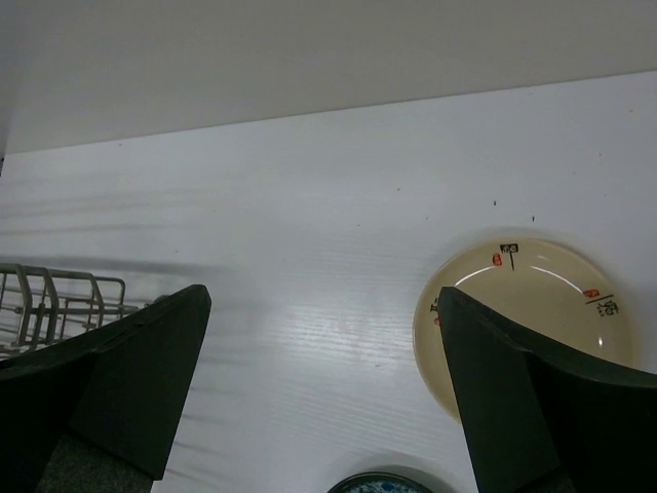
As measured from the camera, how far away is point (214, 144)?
0.47m

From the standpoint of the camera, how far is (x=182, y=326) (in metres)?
0.13

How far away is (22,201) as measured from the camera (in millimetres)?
626

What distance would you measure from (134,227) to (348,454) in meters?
0.37

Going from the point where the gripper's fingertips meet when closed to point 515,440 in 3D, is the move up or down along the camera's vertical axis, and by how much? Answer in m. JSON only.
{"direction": "down", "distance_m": 0.023}

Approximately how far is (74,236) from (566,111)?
60.6 centimetres

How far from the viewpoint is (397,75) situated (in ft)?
1.10

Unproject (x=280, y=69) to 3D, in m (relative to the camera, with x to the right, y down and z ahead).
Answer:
(-0.049, -0.149, 0.343)

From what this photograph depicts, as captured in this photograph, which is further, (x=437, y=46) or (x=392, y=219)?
(x=392, y=219)

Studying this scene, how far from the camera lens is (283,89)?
0.38 m

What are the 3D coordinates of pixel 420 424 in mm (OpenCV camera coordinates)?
(68, 148, 328)

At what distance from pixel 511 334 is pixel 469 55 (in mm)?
268

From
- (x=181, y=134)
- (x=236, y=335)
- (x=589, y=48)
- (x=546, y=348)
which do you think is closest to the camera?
(x=546, y=348)

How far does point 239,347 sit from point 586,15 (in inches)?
15.51

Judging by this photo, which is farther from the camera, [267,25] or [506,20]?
[267,25]

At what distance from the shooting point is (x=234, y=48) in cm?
31.9

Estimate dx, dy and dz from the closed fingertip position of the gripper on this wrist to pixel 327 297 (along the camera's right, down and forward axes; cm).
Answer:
(-0.3, 3.1, 23.1)

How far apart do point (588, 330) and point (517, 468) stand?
247mm

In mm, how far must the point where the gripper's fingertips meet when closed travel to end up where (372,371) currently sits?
225

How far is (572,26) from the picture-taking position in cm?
26.1

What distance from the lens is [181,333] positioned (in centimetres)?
12.5

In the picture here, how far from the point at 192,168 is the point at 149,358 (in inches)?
16.37

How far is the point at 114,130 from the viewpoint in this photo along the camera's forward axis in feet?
1.70

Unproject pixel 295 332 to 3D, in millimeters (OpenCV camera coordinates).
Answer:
(-41, 85, 389)

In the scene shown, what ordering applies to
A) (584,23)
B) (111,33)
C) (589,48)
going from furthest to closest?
(111,33) > (589,48) > (584,23)

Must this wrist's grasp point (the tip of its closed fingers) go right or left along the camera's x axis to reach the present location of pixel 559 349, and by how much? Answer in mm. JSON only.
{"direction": "right", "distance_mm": 54}

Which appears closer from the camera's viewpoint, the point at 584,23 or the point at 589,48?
the point at 584,23
